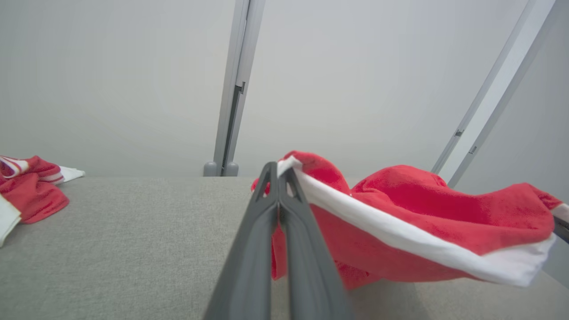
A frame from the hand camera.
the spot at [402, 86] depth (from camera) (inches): 31
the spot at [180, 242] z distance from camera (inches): 10
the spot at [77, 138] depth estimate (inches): 21
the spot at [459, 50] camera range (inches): 31
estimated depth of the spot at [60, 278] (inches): 7
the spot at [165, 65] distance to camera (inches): 21
